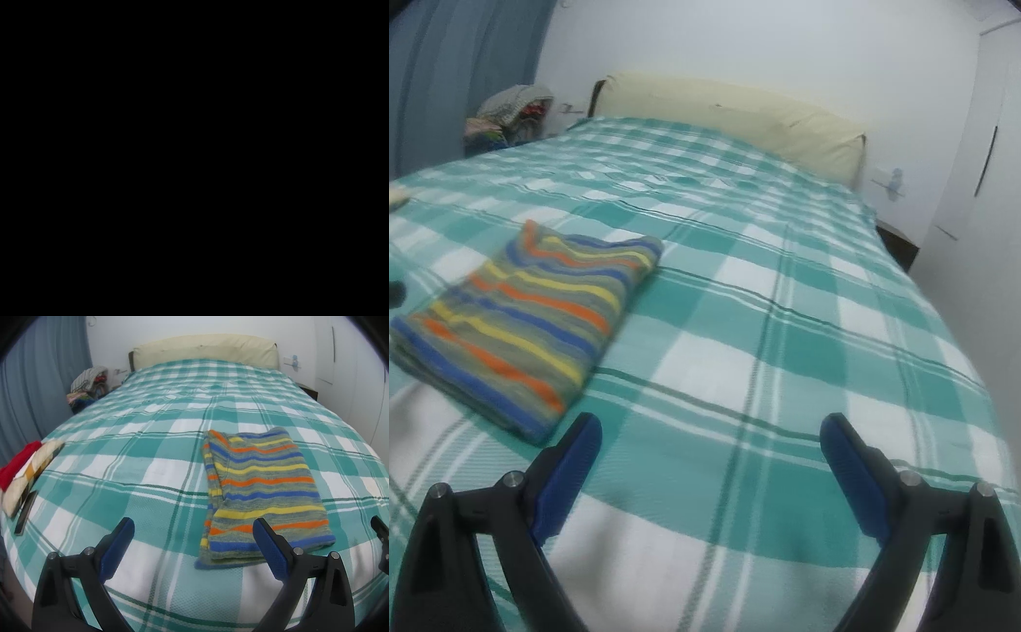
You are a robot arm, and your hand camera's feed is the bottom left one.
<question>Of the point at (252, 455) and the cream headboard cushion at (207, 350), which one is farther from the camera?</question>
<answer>the cream headboard cushion at (207, 350)</answer>
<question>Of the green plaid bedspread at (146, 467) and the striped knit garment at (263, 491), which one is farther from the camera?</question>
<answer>the green plaid bedspread</answer>
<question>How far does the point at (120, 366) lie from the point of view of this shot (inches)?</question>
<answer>56.2 in</answer>
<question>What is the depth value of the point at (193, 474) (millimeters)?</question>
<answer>247 mm</answer>
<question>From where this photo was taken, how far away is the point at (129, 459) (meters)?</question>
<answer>0.292 m</answer>
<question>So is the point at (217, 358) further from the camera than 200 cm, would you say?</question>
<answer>no</answer>
